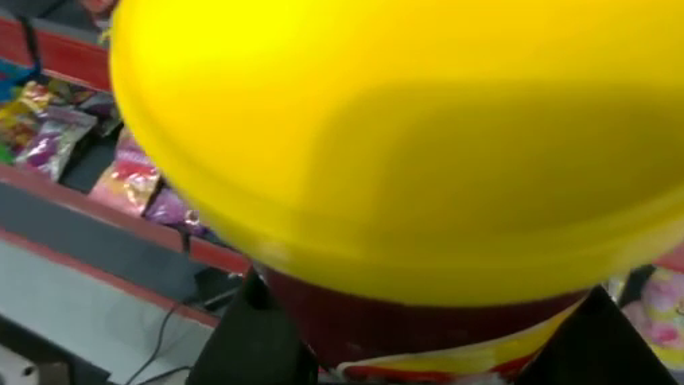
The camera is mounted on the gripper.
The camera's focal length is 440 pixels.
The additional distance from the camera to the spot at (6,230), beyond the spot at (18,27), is 806 mm.
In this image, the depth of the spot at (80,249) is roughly 1194 mm.
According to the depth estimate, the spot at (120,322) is 1180 mm from the camera.
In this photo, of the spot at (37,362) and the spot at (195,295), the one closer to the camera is the spot at (37,362).
